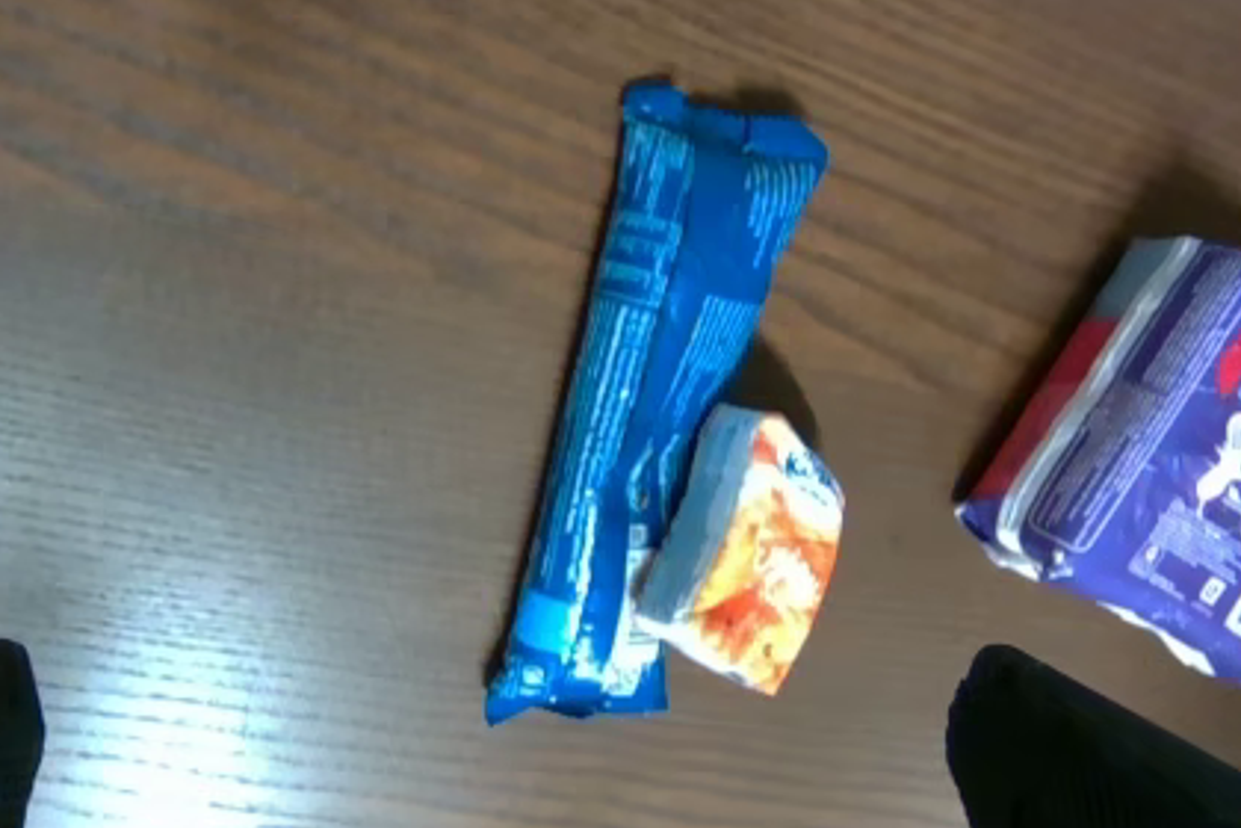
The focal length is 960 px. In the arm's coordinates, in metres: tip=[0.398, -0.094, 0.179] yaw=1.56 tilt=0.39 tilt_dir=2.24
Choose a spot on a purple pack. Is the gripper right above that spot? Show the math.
Purple pack: pixel (1195, 474)
Spot straight below the gripper: (280, 345)
Offset right in the picture: about 0.277 m
Offset up in the picture: about -0.043 m
Picture right, in the arm's axes = (cos(yaw), sin(yaw)) = (cos(1.56), sin(1.56)) = (0.011, 1.000)
Picture up, in the arm's axes = (-sin(yaw), cos(yaw)) = (-1.000, 0.011)
Move = offset right * picture right + offset up * picture up = 0.277 * (0.011, 1.000) + (-0.043) * (-1.000, 0.011) = (0.046, 0.277) m
Goal = tip + move = (0.398, -0.094) + (0.046, 0.277) = (0.444, 0.183) m
Length of the move = sqrt(0.046^2 + 0.277^2) = 0.281 m
Lined up (within 0.02 m)? 0.281 >= 0.02, so no
